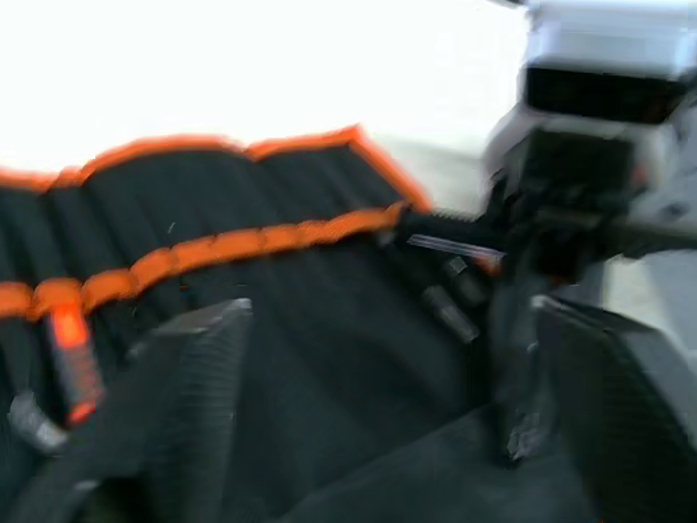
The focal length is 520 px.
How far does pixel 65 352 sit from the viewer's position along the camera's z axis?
144 mm

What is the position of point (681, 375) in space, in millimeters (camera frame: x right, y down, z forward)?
(41, 14, 63)

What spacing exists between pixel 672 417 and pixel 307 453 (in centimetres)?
10.1

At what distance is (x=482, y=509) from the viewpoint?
0.448 ft

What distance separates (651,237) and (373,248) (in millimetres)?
98

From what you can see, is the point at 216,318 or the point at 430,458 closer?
the point at 216,318

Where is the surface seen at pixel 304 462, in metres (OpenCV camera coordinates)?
(-0.012, 0.053, 0.138)

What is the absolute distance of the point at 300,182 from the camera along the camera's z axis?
0.223 m

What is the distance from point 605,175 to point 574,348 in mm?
108

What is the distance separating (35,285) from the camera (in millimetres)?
159

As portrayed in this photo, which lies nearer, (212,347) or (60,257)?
(212,347)

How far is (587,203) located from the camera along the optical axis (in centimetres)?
17.5

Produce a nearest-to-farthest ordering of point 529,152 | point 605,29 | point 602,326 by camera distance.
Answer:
1. point 602,326
2. point 605,29
3. point 529,152

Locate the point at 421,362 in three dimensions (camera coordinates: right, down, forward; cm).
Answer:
(2.4, 3.3, 17.1)

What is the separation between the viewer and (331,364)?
16.5cm

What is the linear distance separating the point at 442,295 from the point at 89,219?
5.12 inches

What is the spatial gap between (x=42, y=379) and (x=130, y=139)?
0.357 feet

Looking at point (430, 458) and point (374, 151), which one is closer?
point (430, 458)

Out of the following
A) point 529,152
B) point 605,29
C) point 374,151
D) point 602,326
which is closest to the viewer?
point 602,326

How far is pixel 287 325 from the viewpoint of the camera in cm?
17.3

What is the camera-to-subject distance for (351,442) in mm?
146

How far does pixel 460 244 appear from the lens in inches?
7.80

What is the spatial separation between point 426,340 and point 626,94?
0.311 feet
